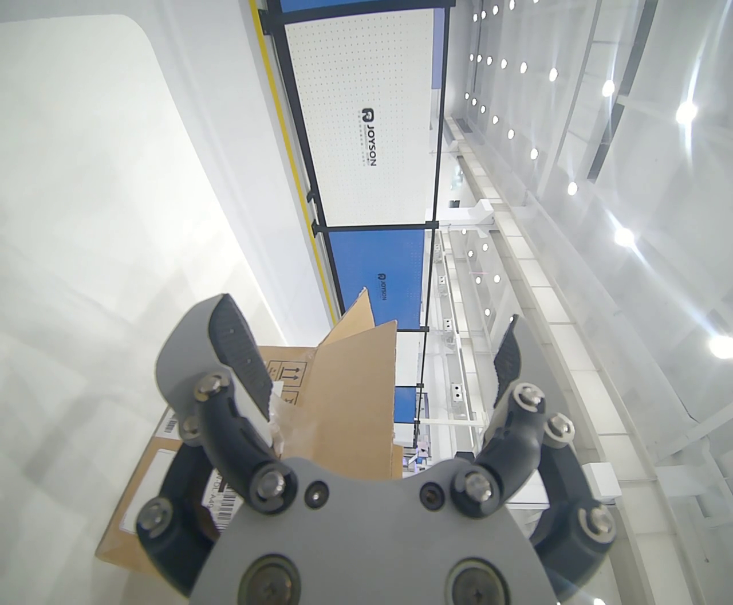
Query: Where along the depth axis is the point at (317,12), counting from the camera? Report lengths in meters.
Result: 1.6 m.
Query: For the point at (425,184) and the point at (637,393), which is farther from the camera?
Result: The point at (637,393).
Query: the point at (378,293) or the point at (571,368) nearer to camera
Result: The point at (378,293).
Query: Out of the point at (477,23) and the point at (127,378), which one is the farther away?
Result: The point at (477,23).
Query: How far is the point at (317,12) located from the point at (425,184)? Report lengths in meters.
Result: 1.3 m.
